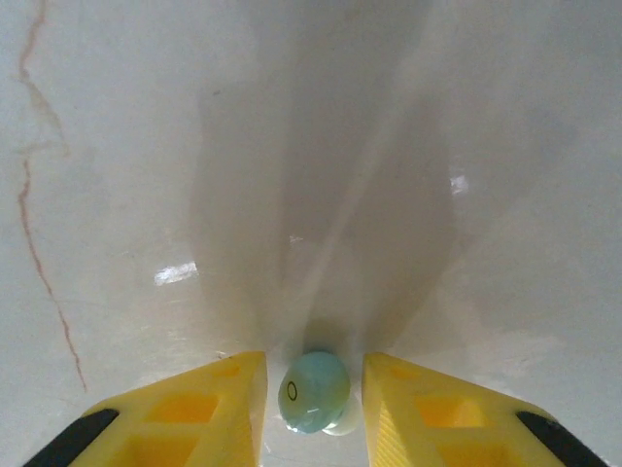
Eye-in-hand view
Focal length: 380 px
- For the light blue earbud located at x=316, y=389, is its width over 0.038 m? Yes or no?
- No
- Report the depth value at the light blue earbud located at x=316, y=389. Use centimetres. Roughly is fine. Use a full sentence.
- The estimated depth of the light blue earbud located at x=316, y=389 from the camera is 8 cm.
